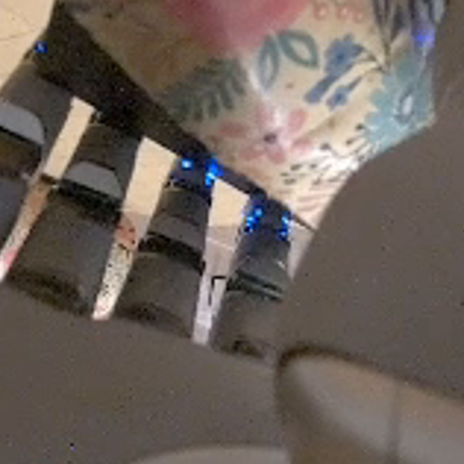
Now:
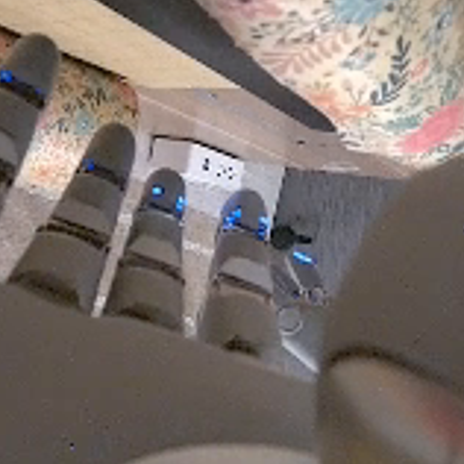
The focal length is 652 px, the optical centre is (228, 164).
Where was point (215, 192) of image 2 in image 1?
hidden
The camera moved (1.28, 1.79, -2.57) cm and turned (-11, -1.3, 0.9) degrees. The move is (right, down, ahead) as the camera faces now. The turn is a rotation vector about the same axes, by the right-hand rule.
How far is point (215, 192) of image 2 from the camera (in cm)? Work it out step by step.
In image 1: hidden, so can't triangulate
Estimated depth ≈ 103.8 cm
